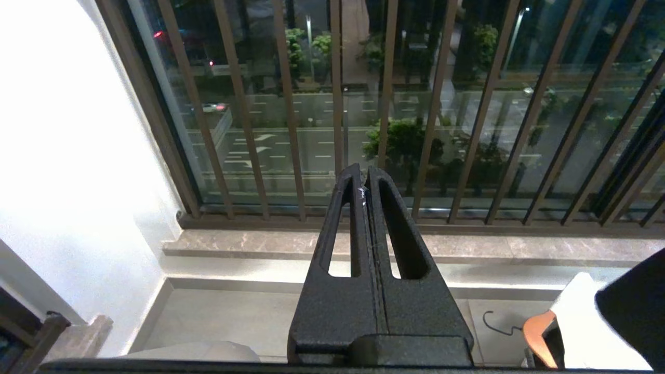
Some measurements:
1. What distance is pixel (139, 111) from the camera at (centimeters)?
94.1 cm.
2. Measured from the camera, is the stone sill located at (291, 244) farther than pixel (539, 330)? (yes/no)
Yes.
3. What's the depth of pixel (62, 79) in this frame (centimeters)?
78.6 cm.
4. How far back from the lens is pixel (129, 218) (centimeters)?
108.3 cm.
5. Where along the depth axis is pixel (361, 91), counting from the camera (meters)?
0.873 m.
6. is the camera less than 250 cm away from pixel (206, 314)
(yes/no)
Yes.
